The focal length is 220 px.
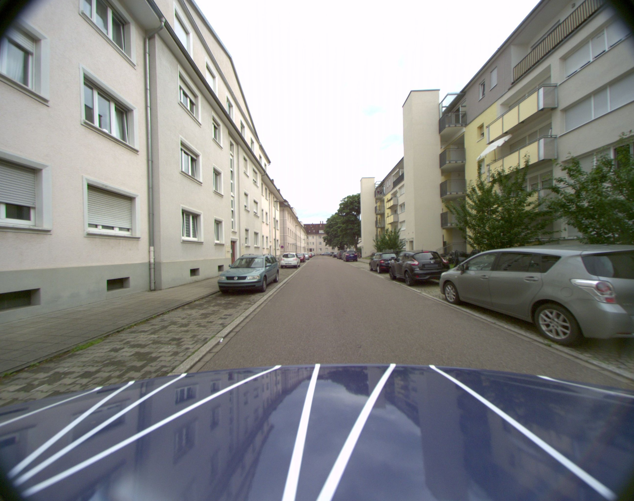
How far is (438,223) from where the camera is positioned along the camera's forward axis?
67.6 feet

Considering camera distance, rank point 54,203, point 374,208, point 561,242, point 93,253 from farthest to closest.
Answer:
1. point 374,208
2. point 561,242
3. point 93,253
4. point 54,203

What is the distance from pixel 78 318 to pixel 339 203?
54.8 m

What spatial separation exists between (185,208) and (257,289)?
217 inches

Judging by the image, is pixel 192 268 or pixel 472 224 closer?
pixel 192 268

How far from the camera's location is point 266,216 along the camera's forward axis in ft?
89.3

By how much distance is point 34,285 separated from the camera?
16.5 feet

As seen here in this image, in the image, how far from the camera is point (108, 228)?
7097 millimetres

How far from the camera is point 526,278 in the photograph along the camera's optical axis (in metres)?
4.32

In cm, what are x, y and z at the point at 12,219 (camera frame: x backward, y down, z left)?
(-542, -81, 745)

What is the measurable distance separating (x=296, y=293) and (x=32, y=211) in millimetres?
7369

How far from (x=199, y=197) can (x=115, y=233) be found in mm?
4691

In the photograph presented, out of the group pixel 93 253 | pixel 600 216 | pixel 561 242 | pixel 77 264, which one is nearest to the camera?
pixel 77 264

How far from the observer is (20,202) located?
5.01 metres

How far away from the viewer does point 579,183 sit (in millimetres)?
8360

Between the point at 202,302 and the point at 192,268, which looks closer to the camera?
the point at 202,302

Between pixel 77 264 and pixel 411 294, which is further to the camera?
pixel 411 294

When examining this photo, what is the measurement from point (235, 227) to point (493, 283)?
618 inches

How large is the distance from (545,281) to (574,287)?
1.26 ft

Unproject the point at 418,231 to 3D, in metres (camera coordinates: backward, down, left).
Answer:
(-20.64, -2.01, -9.26)

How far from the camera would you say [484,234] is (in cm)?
1250

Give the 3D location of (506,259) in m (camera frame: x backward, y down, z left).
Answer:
(-4.71, 0.14, -4.00)

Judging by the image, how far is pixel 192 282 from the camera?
1050 cm
